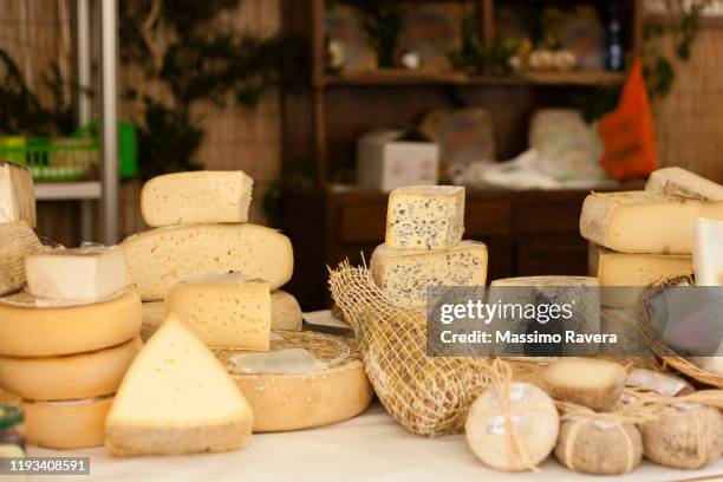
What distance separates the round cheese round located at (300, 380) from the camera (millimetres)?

I'd estimate 2506 millimetres.

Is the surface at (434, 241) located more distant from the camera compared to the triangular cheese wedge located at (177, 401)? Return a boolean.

True

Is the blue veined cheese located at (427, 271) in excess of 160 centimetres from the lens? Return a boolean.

True

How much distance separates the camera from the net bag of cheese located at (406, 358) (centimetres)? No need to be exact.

Estimated at 251 centimetres.

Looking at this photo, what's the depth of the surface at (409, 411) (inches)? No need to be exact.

Maybe 98 inches.

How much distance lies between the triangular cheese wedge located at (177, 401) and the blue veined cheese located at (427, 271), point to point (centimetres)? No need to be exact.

It comes to 66 centimetres.

